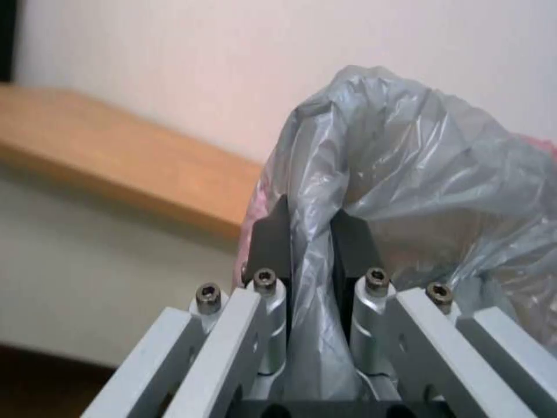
Quick sanity check: the spot at pixel x=378, y=365 more than 0.2 m out from the camera? No
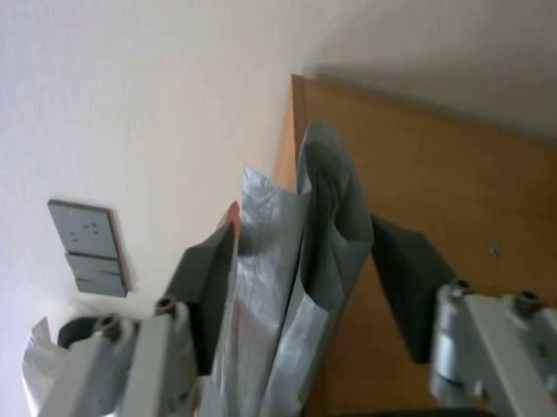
Quick sanity check: the spot at pixel x=523, y=23 more than 0.41 m out from the camera? No
